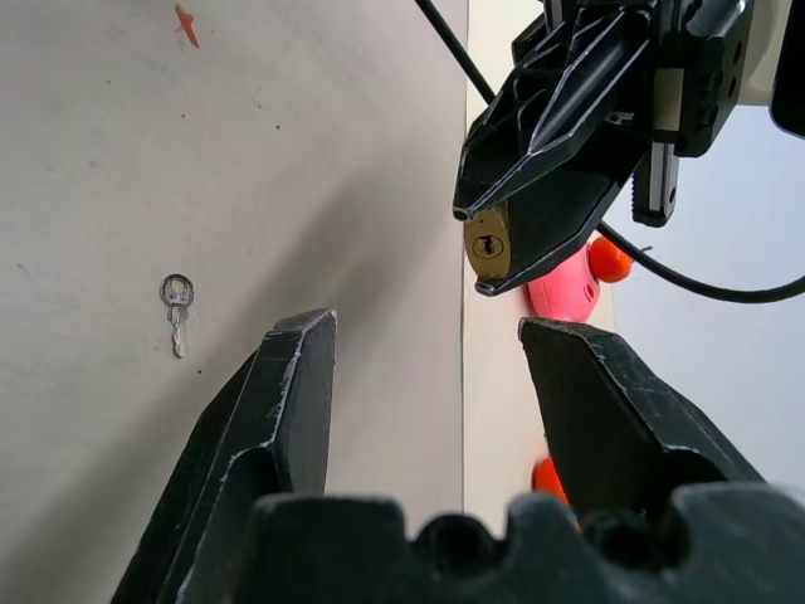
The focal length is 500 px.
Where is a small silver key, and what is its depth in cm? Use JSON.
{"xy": [177, 316], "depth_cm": 14.6}
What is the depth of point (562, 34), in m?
0.122
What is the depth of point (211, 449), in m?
0.064
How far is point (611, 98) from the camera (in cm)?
11.4
